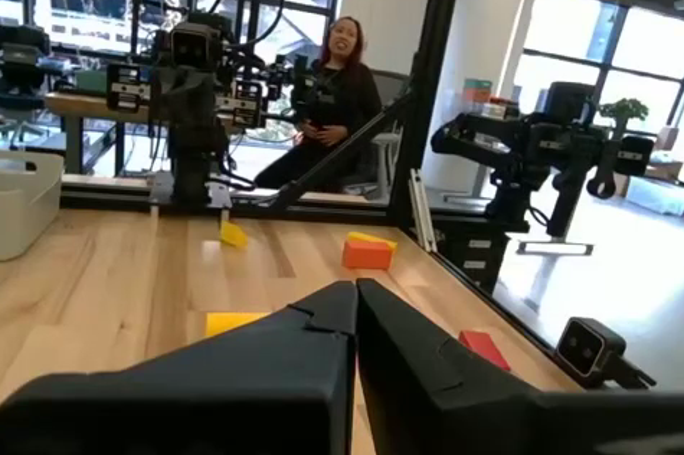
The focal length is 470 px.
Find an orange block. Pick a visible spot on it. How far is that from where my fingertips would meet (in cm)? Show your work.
Where the fingertips would meet: pixel (353, 300), depth ≈ 11.0 cm
Orange block: pixel (367, 255), depth ≈ 64.4 cm
Forward = object depth - fingertip depth = 64.4 - 11.0 = 53.4 cm
Right of the fingertips ≈ 6.9 cm
Down from the fingertips ≈ 3.1 cm
Straight-line distance = sqrt(forward^2 + right^2 + down^2) = sqrt(53.4^2 + 6.9^2 + 3.1^2) = 53.9 cm
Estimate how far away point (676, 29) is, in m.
4.74
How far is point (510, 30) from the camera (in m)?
3.93
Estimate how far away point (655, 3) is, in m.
4.69
